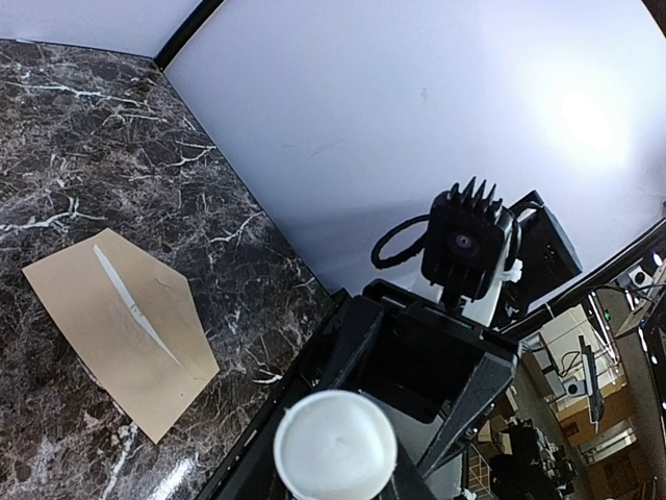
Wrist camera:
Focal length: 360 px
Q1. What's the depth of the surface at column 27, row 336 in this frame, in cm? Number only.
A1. 24.1

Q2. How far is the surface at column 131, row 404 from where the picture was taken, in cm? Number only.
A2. 29.1

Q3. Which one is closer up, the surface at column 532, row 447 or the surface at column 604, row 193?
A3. surface at column 604, row 193

